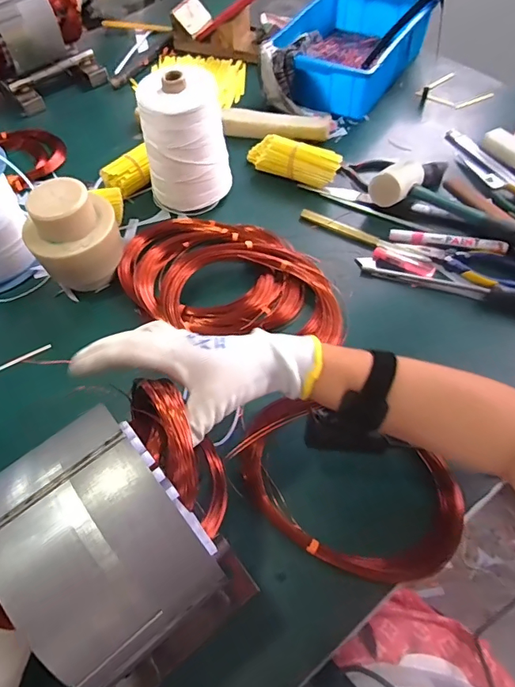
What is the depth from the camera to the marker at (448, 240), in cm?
58.8
